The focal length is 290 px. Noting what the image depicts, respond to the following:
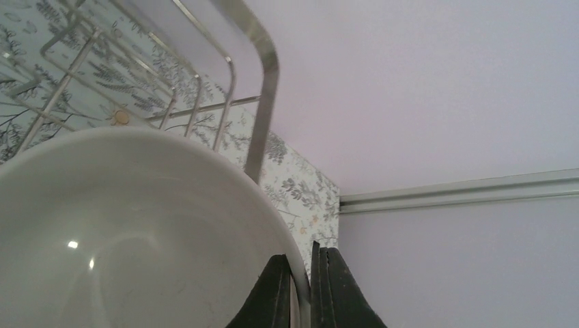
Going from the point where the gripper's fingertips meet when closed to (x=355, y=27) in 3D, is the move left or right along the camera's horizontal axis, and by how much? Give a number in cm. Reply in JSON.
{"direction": "right", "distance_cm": 4.8}

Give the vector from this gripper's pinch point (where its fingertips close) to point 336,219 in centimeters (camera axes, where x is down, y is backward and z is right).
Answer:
(5.5, -40.5, 7.7)

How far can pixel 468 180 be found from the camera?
0.429 metres

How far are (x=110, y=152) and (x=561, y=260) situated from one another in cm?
49.4

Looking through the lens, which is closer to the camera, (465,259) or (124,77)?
(124,77)

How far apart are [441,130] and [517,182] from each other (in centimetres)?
17.1

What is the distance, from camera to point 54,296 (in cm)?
11.2

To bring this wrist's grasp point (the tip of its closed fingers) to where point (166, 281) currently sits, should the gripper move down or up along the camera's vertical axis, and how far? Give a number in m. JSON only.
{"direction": "down", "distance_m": 0.018}

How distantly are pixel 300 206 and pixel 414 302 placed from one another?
8.89 inches

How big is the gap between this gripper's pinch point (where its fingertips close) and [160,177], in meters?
0.067

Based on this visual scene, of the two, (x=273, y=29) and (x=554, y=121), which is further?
(x=554, y=121)

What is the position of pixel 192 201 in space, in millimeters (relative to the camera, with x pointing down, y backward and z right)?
(15, -128, -43)

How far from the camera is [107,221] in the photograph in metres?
0.124

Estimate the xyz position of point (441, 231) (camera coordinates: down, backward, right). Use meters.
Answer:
(0.101, -0.451, 0.233)

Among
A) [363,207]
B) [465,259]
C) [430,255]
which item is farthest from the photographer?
[363,207]

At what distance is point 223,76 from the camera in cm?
29.8

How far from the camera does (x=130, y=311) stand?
125 millimetres

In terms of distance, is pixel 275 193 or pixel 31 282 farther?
pixel 275 193

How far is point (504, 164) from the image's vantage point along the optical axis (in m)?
0.375

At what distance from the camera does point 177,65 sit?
10.53 inches

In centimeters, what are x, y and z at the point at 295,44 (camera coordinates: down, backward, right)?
(-10.4, -24.9, 0.4)

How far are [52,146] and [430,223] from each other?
1.601ft

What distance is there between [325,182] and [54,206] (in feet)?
1.325

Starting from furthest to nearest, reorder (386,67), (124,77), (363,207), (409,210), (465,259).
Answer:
(363,207) → (409,210) → (465,259) → (386,67) → (124,77)

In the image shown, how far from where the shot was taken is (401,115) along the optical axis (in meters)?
0.315

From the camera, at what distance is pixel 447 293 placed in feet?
1.354

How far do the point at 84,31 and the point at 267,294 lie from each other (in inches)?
9.04
